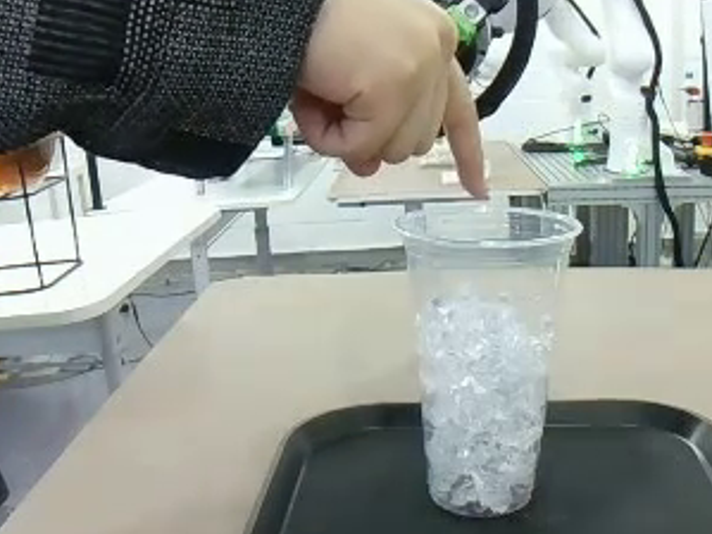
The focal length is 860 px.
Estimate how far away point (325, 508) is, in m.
0.461
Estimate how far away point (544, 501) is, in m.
0.454
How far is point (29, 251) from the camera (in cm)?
111.2
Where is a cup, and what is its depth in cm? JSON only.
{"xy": [482, 261], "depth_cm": 37.9}
